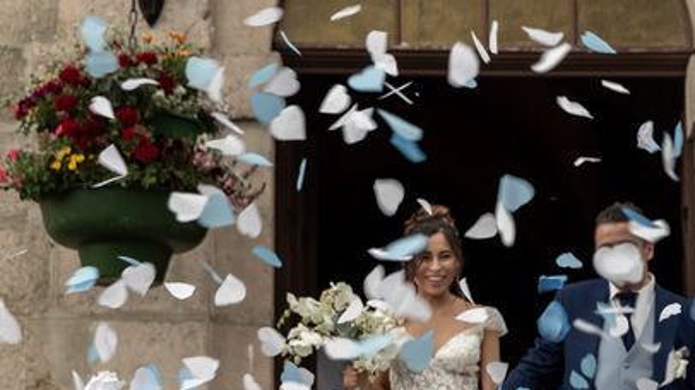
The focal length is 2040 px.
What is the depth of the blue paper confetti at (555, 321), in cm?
674.2
